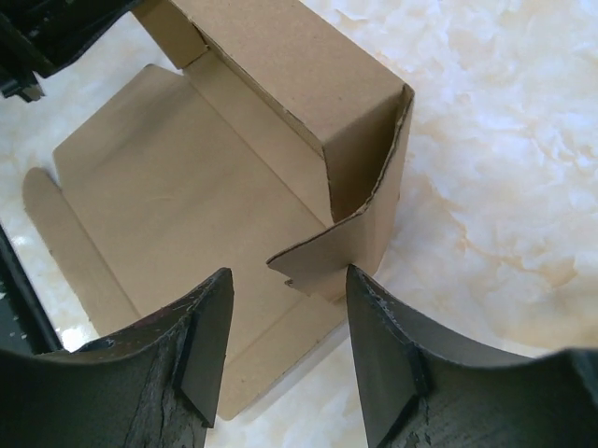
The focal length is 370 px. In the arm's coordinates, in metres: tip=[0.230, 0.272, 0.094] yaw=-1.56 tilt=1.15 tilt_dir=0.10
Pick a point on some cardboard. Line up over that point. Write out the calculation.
Cardboard: at (249, 156)
Where the gripper would land: (316, 293)
Gap right in the image ≈ -0.046 m
Gap up in the image ≈ 0.096 m
Image right, in the arm's axes = (cos(yaw), sin(yaw)) = (cos(-1.56), sin(-1.56)) = (0.011, -1.000)
Image up, in the arm's axes = (-sin(yaw), cos(yaw)) = (1.000, 0.011)
Move = gap right × image right + gap up × image up = -0.046 × (0.011, -1.000) + 0.096 × (1.000, 0.011) = (0.095, 0.047) m
Goal = tip + move = (0.230, 0.272) + (0.095, 0.047) = (0.325, 0.319) m
Length of the move = √(0.095² + 0.047²) = 0.106 m
Lined up to begin with (within 0.02 m)? 0.106 ≥ 0.02, so no
